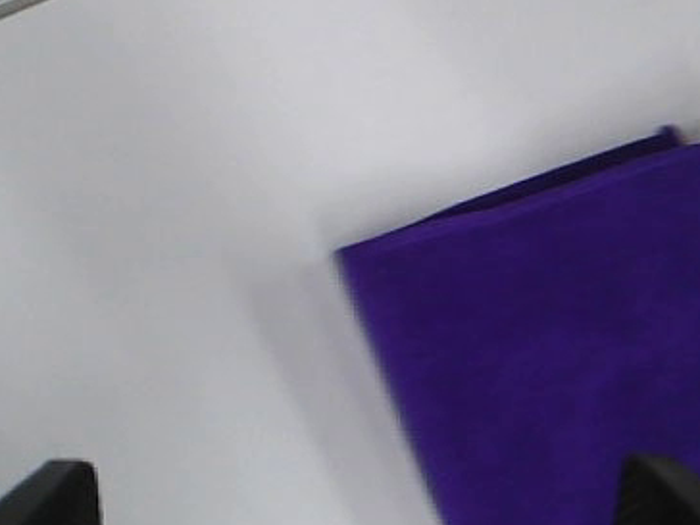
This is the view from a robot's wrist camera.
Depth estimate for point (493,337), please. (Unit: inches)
roughly 12.2 inches
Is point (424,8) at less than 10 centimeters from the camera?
no
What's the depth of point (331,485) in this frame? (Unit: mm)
roughly 296 millimeters
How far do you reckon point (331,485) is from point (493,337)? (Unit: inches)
roughly 2.8 inches
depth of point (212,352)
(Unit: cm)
roughly 30.0 centimeters
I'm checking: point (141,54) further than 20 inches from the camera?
no
